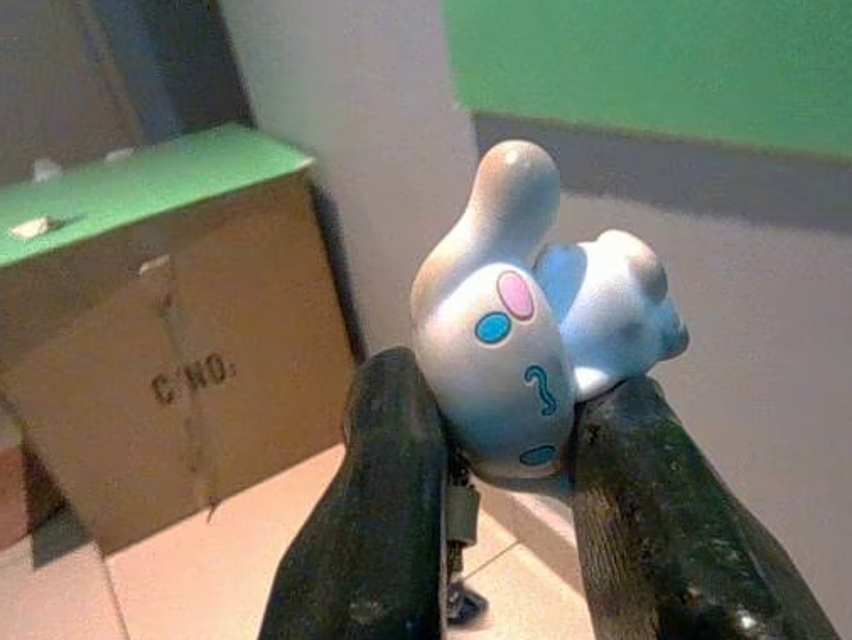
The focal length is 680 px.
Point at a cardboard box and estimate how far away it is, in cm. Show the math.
Pixel: (166, 352)
Opposite edges: (5, 397), (322, 242)
Span in the image = √((322 − 5)² + (397 − 242)²) = 353 px
Real span ≈ 47.0 cm
Distance = focal length × real span ÷ span in the image = 680 × 47.0 ÷ 353 = 90.5 cm
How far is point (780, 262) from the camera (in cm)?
45.1
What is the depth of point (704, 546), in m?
0.062
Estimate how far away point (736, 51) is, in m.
0.402
